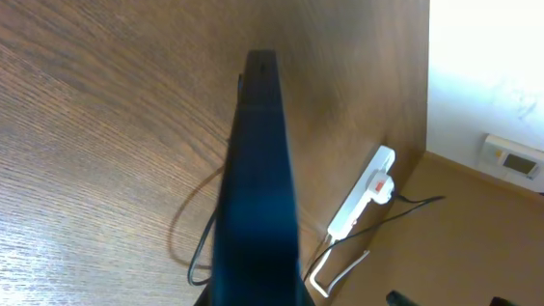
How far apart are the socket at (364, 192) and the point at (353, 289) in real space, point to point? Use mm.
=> Around 450 mm.
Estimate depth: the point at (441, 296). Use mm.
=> Roughly 823 mm.
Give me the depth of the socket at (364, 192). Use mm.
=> Roughly 610 mm.
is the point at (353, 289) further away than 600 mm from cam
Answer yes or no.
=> yes
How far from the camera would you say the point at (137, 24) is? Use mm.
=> I'd say 188 mm.
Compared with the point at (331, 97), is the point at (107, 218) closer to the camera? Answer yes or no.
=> yes
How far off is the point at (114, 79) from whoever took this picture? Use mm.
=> About 191 mm.
